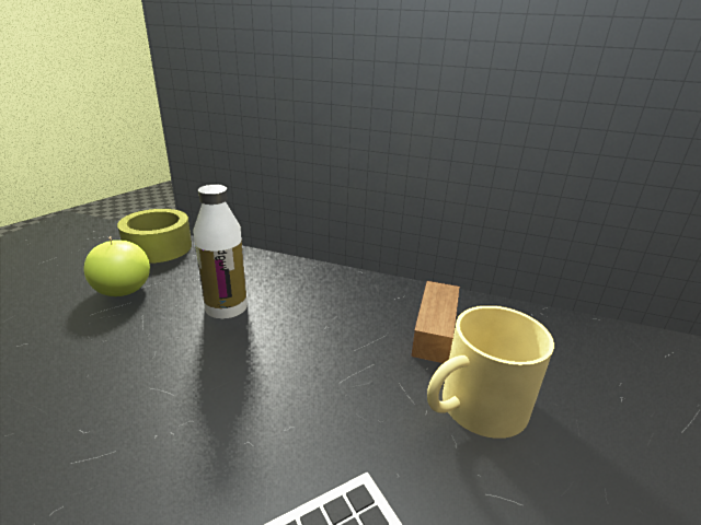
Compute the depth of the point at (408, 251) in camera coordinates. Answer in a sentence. The point at (408, 251) sits about 96.1 cm away.
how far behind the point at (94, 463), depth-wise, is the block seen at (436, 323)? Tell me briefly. Roughly 12.7 cm farther from the camera.
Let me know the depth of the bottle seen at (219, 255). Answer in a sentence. It's 49.4 cm away.
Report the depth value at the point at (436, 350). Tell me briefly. Approximately 47.4 cm.
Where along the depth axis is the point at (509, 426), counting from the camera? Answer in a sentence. The camera is 38.6 cm from the point at (509, 426).
